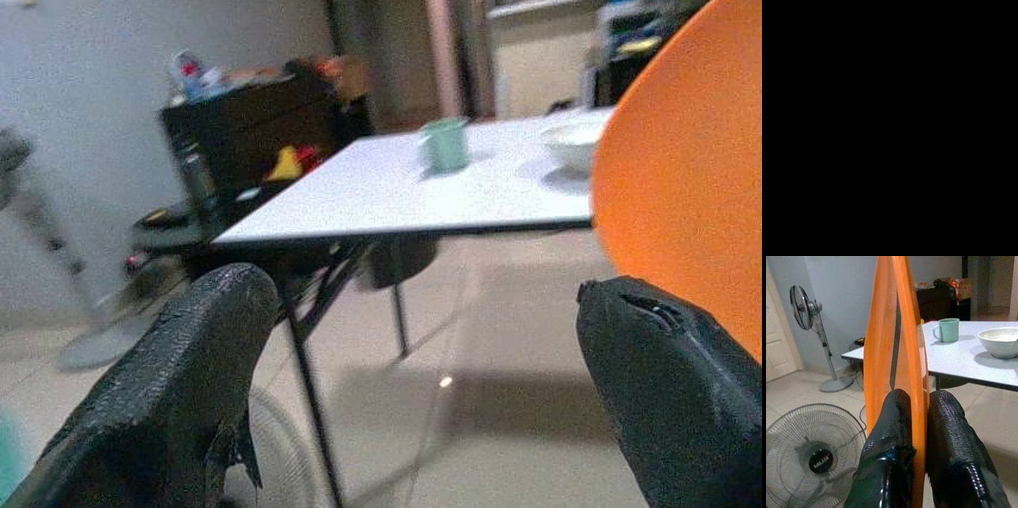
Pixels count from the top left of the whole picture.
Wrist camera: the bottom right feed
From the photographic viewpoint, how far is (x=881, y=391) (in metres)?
0.185

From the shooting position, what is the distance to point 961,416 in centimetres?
7.1

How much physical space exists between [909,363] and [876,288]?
10.7 centimetres

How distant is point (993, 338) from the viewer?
623 millimetres

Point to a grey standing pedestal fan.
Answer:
(804,302)

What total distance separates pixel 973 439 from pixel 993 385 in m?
0.446

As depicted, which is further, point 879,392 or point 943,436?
point 879,392

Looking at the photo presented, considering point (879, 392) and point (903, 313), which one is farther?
point (879, 392)

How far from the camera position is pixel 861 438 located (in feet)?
3.041

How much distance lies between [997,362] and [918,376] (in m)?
0.550

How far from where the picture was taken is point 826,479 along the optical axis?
836 millimetres

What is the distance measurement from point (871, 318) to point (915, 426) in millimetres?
134

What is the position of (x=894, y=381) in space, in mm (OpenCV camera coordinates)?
(2, 0, 146)

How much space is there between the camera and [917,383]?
0.064 meters

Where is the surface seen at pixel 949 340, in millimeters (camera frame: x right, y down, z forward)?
(216, -155, 786)

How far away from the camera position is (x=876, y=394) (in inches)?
7.91

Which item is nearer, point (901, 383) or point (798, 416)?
point (901, 383)

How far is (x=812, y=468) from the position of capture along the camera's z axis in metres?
0.794
